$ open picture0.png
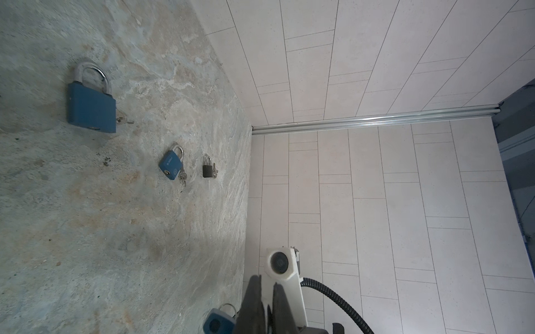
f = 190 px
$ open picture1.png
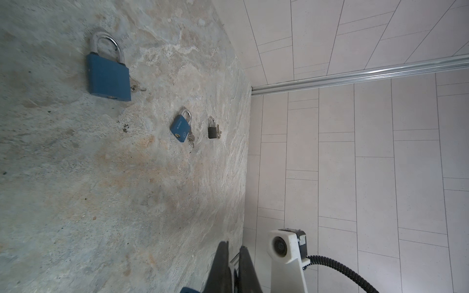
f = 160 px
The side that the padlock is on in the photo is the left.
